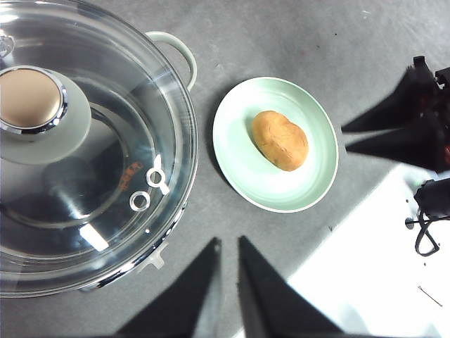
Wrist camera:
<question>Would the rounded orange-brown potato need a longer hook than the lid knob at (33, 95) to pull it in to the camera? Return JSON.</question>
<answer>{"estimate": "yes"}</answer>
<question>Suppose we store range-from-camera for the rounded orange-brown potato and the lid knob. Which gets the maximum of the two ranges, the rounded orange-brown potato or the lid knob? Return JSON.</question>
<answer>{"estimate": "the rounded orange-brown potato"}</answer>
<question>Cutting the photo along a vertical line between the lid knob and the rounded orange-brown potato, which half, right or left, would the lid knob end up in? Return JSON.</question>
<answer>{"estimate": "left"}</answer>
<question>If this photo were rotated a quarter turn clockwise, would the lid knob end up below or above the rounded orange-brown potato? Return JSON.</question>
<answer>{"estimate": "above"}</answer>
